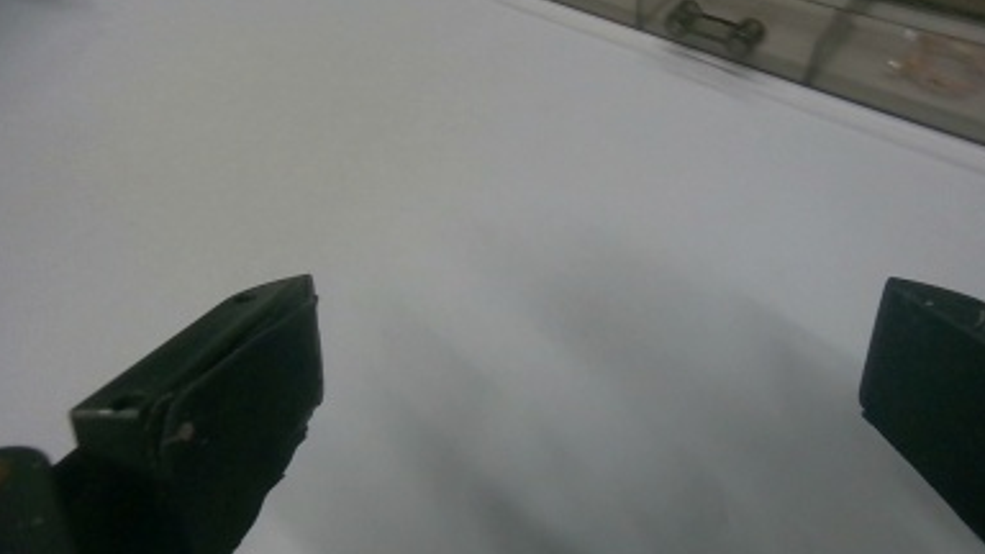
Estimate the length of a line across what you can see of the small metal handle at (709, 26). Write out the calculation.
Real size ≈ 3.5 cm
Edge pixels: (670, 15), (758, 41)
Apparent size = √((758 - 670)² + (41 - 15)²) = 92 px
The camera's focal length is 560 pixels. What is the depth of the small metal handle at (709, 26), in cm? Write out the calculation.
Depth = focal length × real size / apparent size = 560 × 3.5 / 92 = 21.3 cm
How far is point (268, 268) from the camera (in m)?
0.176
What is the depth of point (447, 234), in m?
0.176
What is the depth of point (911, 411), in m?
0.079
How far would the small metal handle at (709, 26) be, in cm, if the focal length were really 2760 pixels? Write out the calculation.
Depth = focal length × real size / apparent size = 2760 × 3.5 / 92 = 105.0 cm
